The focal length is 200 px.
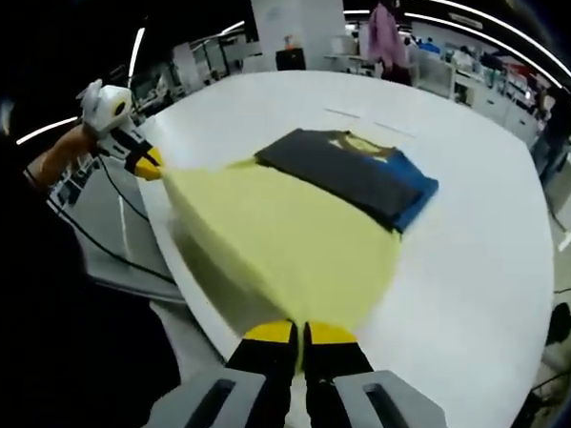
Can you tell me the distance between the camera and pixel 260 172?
13.19 inches

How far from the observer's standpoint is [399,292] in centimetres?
18.9

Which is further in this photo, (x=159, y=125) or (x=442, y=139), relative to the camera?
(x=159, y=125)

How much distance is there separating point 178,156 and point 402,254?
24.13 inches

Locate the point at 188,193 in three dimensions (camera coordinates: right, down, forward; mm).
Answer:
(-126, -29, 240)

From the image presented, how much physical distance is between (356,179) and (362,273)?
157 millimetres

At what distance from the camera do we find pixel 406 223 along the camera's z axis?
23.4 cm

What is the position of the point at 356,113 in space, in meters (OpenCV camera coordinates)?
(0.197, -0.290, 0.504)

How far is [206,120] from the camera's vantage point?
71.4 cm

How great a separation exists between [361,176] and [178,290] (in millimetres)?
336

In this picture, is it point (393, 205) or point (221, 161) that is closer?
point (393, 205)

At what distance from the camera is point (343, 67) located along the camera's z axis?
2.276 metres

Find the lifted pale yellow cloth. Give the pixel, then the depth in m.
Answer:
[284, 239], 0.213 m

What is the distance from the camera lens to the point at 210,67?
12.909 ft

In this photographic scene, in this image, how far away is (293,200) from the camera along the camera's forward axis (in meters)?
0.273

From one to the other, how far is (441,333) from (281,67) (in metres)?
3.090

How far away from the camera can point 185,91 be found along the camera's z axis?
4.091 m

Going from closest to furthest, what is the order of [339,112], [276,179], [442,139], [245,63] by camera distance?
[276,179] → [442,139] → [339,112] → [245,63]
